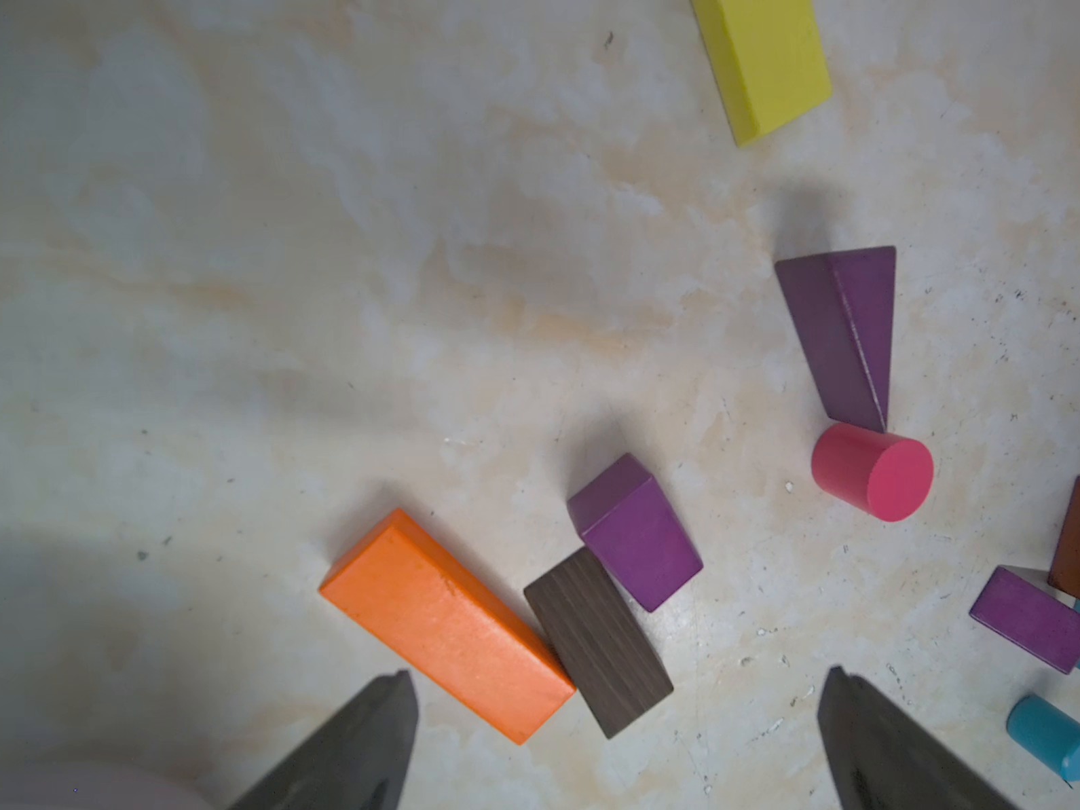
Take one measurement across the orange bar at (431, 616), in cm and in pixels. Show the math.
True span ≈ 9.0 cm
Endpoints: (355, 546), (544, 720)
Span in pixels = √((544 - 355)² + (720 - 546)²) = 257 px
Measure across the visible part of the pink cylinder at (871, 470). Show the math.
True span ≈ 2.6 cm
Endpoints: (861, 508), (882, 434)
Span in pixels = √((882 - 861)² + (508 - 434)²) = 77 px
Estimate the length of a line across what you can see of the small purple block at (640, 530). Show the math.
True span ≈ 2.9 cm
Endpoints: (602, 562), (671, 506)
Span in pixels = √((671 - 602)² + (562 - 506)²) = 89 px
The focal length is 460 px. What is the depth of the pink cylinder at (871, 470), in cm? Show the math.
Distance from the camera = focal length × true span / span in pixels = 460 × 2.6 / 77 = 15.5 cm
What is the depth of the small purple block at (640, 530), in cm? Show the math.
Distance from the camera = focal length × true span / span in pixels = 460 × 2.9 / 89 = 15.0 cm
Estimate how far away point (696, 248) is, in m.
0.16
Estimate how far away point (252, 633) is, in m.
0.15
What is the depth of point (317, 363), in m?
0.13
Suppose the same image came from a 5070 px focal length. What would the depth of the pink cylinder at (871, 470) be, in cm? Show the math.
Distance from the camera = focal length × true span / span in pixels = 5070 × 2.6 / 77 = 171.2 cm
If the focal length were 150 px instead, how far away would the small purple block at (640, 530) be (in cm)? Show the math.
Distance from the camera = focal length × true span / span in pixels = 150 × 2.9 / 89 = 4.9 cm
